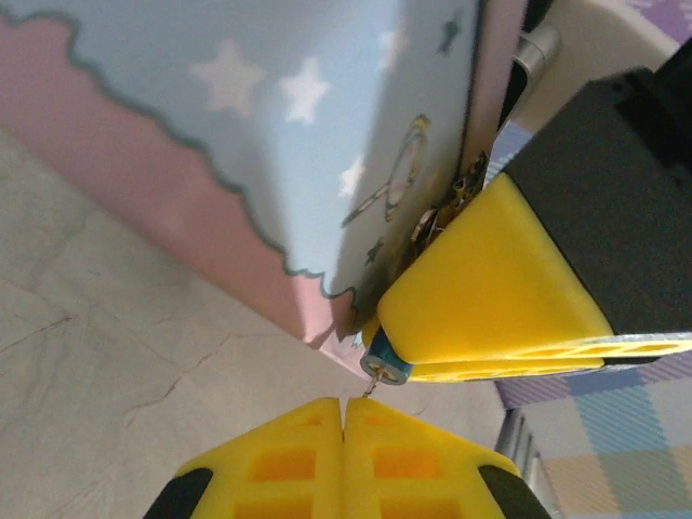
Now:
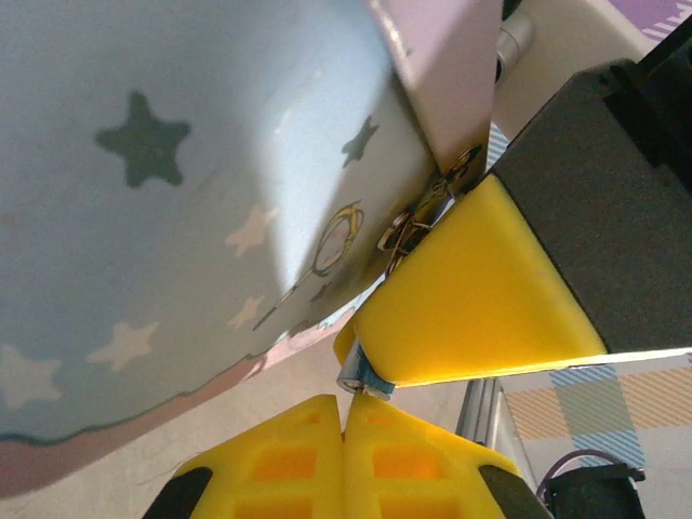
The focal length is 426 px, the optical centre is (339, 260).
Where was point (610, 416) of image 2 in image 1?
[666, 494]
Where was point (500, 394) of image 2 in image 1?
[535, 460]
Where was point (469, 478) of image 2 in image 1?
on the gripper
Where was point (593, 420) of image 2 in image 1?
[645, 496]
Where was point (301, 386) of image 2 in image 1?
hidden
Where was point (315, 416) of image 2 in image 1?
on the gripper
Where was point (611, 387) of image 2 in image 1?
[664, 459]
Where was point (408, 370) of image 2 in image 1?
moved
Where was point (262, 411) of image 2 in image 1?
hidden
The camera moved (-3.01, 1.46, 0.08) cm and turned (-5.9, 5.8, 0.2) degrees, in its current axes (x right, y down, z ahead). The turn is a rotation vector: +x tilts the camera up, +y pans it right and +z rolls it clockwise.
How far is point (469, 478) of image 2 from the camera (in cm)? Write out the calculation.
Match in image 1: it moves with the camera, so can't triangulate
Depth: about 6.0 cm
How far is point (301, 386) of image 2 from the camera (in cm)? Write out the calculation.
Match in image 1: hidden, so can't triangulate
Depth: about 24.1 cm
